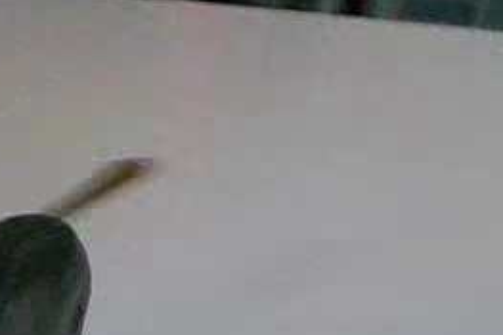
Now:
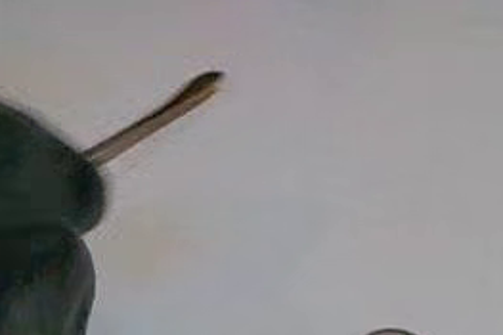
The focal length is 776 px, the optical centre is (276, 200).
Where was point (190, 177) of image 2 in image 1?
hidden
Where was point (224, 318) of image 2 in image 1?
out of view
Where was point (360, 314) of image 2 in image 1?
out of view
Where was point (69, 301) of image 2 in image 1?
on the gripper
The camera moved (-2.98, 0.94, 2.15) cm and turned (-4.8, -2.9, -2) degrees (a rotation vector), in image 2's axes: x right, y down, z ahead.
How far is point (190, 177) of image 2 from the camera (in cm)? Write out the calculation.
Match in image 1: hidden, so can't triangulate
Depth ≈ 27.2 cm
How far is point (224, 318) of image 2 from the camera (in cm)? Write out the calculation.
Match in image 1: out of view, so can't triangulate
Depth ≈ 20.9 cm
